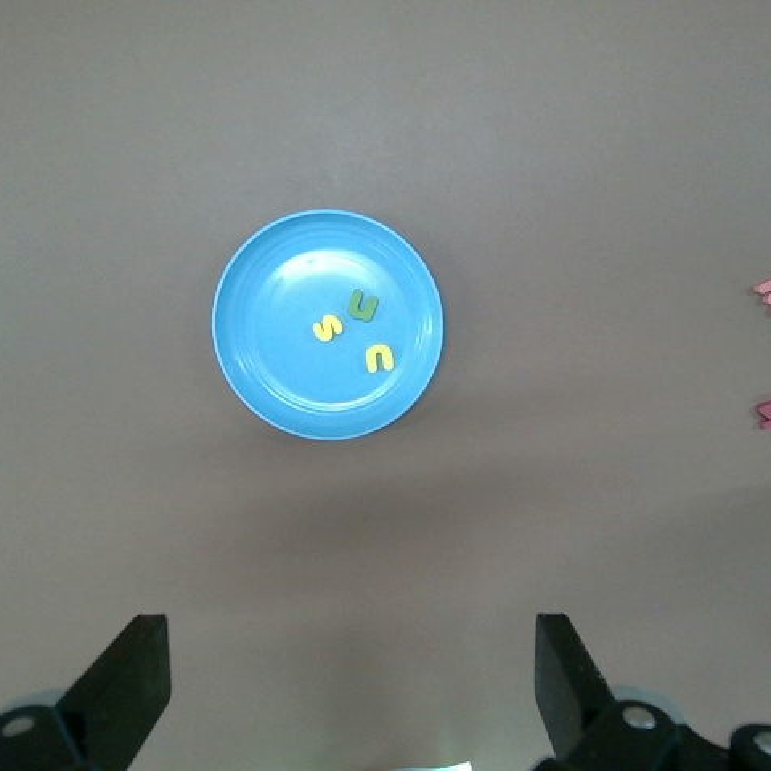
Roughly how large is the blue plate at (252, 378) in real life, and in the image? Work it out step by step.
Real size ≈ 19.7 cm
Edges: (212, 324), (444, 324)
Size in pixels = 444 - 212 = 232 px
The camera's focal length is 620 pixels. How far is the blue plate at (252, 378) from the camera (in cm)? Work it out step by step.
Depth = focal length · real size / size in pixels = 620 · 19.7 / 232 = 52.6 cm
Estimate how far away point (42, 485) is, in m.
0.576
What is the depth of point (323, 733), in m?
0.635
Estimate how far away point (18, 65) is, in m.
0.507
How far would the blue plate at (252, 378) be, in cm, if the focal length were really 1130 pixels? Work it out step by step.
Depth = focal length · real size / size in pixels = 1130 · 19.7 / 232 = 96.0 cm
